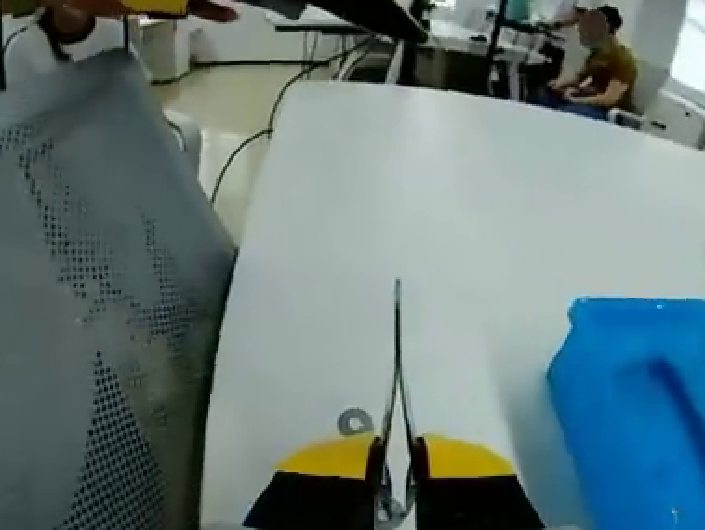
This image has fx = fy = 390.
dist the container at [679, 447] to the surface at [583, 224]? In millimeters, please. Just the number. Answer: 241
Based on this photo, what's the distance between the surface at [105, 127] and the surface at [172, 175]? In millimeters, please. Just the number. Answer: 55
Please report the distance between the lens and the container at [679, 447]. In millimeters, please. Just the number. Answer: 146
I'd like to know the distance between the surface at [557, 376] and the surface at [651, 497]. In millimeters, please. Just the number. Answer: 93
From where the camera stands, is the surface at [583, 224] or the surface at [590, 79] closer? Answer: surface at [583, 224]
Work out how far the surface at [651, 497] is from the camera's viewpoint. In millimeters, please. Just the number. Answer: 91
